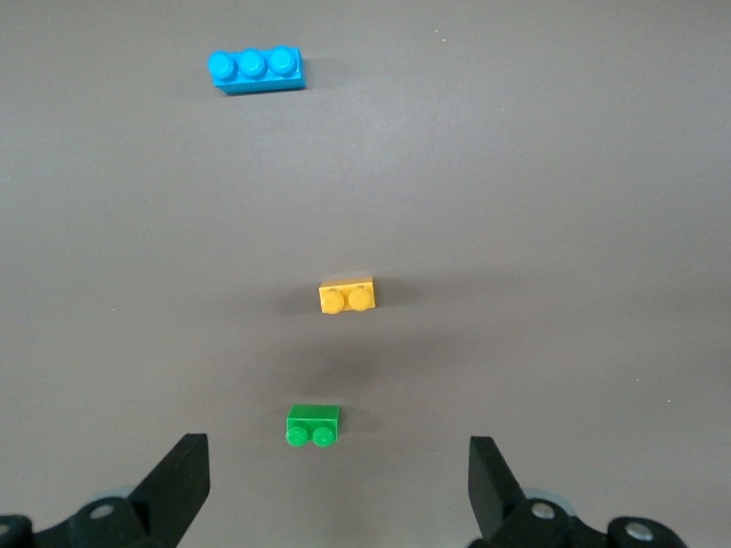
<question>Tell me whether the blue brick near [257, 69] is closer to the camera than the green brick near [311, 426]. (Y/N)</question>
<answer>Y</answer>
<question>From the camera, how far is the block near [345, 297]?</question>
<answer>The z-distance from the camera to the block near [345, 297] is 51.9 cm.</answer>
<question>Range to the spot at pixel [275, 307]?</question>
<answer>Measured from the camera, the spot at pixel [275, 307] is 55.4 cm away.</answer>
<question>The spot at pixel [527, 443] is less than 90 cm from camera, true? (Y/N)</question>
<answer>Y</answer>
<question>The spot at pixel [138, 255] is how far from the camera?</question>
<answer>In camera coordinates, the spot at pixel [138, 255] has a depth of 54.1 cm.</answer>
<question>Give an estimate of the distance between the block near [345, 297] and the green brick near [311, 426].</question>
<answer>The segment joining the block near [345, 297] and the green brick near [311, 426] has a length of 16.8 cm.</answer>
